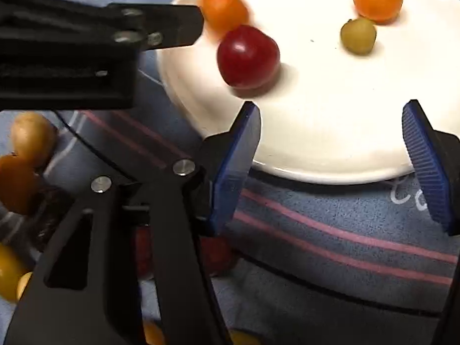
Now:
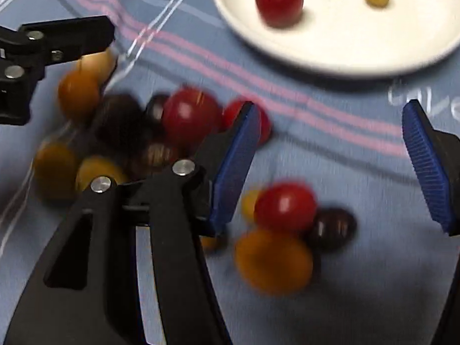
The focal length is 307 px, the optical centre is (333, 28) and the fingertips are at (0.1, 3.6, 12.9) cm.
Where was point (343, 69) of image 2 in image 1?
[329, 175]
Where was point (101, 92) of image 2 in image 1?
[41, 176]
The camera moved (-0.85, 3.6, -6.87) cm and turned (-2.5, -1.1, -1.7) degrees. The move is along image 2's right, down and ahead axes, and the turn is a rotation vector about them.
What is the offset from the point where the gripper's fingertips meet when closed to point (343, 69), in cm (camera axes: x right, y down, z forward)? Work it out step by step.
Match in image 1: (329, 175)
Lens distortion: too large to triangulate
Depth ≈ 20.1 cm
Right of the camera = (x − centre x) × depth ÷ focal length = (343 − 333) × 20.1 ÷ 307 = 0.7 cm
Down from the camera = (y − centre y) × depth ÷ focal length = (69 − 28) × 20.1 ÷ 307 = 2.7 cm
From the fingertips = (right, down, depth) − fingertips = (0.7, 2.7, 20.1) − (0.1, 3.6, 12.9) = (0.6, -0.9, 7.2) cm
Would the fingertips close on that exact spot? no
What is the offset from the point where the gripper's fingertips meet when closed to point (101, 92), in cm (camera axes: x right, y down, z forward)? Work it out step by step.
Match in image 1: (41, 176)
Lens distortion: too large to triangulate
Depth ≈ 19.0 cm
Right of the camera ≈ -18.5 cm
Down from the camera ≈ 5.1 cm
From the fingertips = (right, down, depth) − fingertips = (-18.5, 5.1, 19.0) − (0.1, 3.6, 12.9) = (-18.6, 1.5, 6.1) cm
Would the fingertips close on that exact spot? no
